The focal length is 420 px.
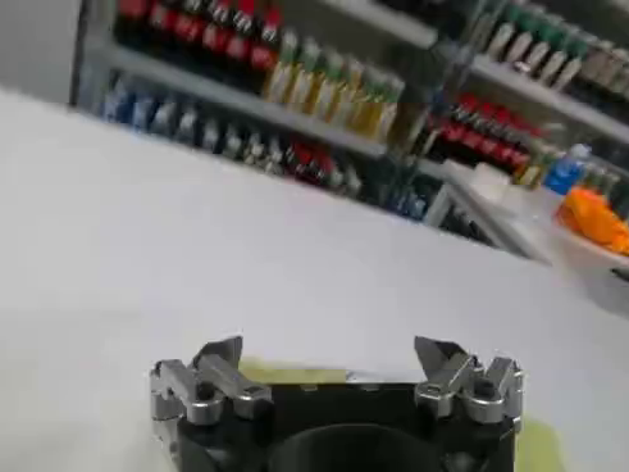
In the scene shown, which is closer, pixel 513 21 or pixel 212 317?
pixel 212 317

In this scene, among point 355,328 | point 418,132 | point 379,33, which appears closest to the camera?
point 355,328

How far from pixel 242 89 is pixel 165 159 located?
78.5 centimetres

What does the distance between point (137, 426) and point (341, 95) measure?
3.982ft

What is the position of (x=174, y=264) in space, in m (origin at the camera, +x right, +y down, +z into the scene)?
(-0.125, 0.026, 0.376)

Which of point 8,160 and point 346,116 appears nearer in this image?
point 8,160

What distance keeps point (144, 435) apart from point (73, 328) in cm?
9.2

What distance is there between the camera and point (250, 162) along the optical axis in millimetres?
1342

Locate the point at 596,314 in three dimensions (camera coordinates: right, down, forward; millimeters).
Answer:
(456, 128, 688)

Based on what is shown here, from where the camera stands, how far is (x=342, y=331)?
0.39 m

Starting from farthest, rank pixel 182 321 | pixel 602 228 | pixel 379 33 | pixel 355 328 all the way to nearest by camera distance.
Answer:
pixel 379 33
pixel 602 228
pixel 355 328
pixel 182 321

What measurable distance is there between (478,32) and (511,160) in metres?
0.56

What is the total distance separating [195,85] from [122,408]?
110.5 centimetres

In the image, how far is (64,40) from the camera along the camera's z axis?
5.266 ft

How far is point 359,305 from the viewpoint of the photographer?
0.44m

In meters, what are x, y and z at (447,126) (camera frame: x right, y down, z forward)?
(0.444, -0.365, 1.423)

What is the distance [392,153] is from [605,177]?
92.8 cm

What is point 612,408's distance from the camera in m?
0.46

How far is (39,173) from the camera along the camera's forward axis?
0.41m

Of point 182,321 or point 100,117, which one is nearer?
point 182,321

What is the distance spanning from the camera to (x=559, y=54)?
1.40 m

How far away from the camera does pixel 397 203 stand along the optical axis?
1.48m

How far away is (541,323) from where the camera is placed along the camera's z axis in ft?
1.88
